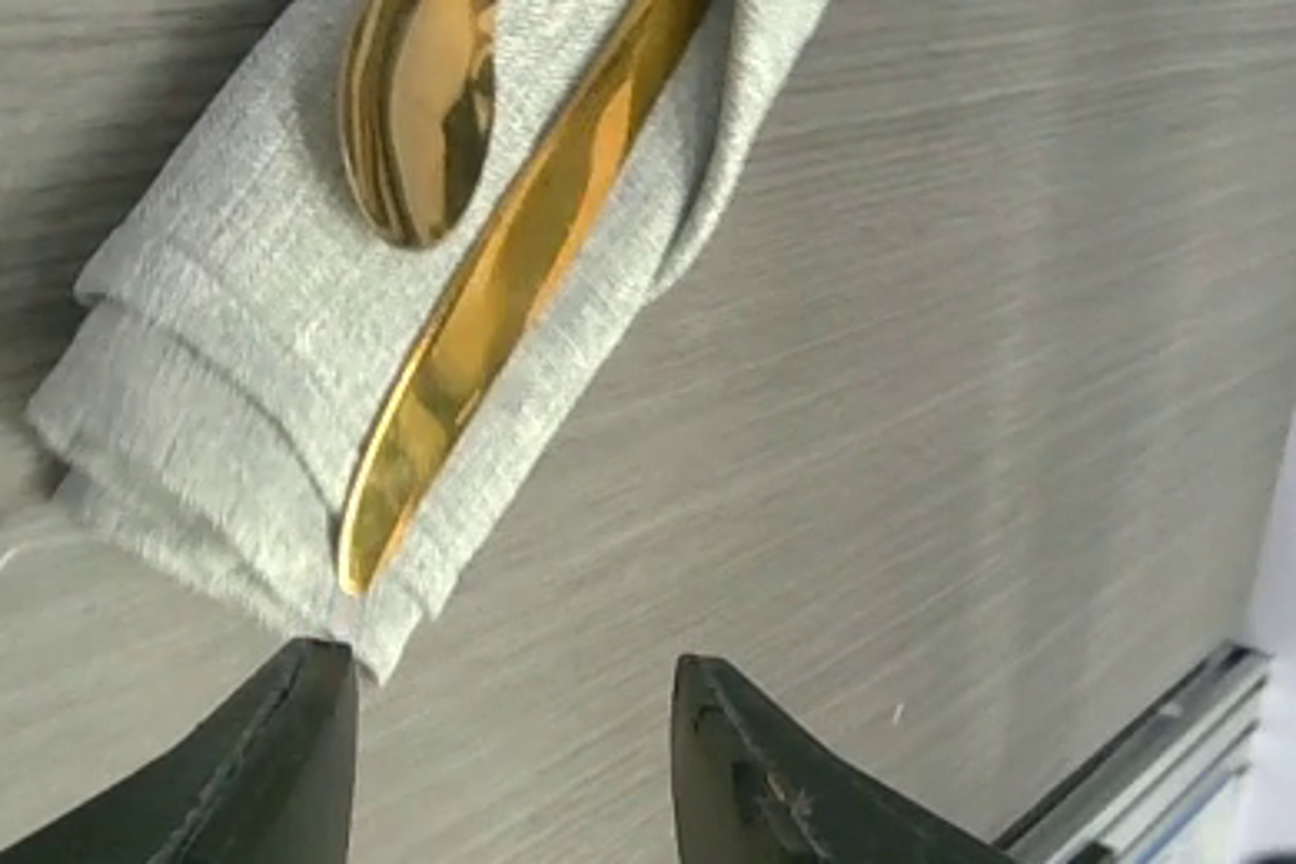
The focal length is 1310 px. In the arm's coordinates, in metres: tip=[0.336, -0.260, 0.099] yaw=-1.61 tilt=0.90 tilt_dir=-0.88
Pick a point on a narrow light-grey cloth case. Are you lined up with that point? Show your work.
Narrow light-grey cloth case: pixel (214, 397)
Where the gripper would land if lowered vertically: (225, 538)
Offset right in the picture ≈ 0.000 m
Offset up in the picture ≈ 0.021 m
Picture right, in the arm's axes = (cos(yaw), sin(yaw)) = (cos(-1.61), sin(-1.61)) = (-0.039, -0.999)
Picture up, in the arm's axes = (-sin(yaw), cos(yaw)) = (0.999, -0.039)
Move = offset right × picture right + offset up × picture up = 0.000 × (-0.039, -0.999) + 0.021 × (0.999, -0.039) = (0.021, -0.001) m
Goal = tip + move = (0.336, -0.260) + (0.021, -0.001) = (0.357, -0.261) m
Distance to move = √(0.021² + (-0.001)²) = 0.021 m
Lined up (within 0.02 m)? 0.021 ≥ 0.02, so no
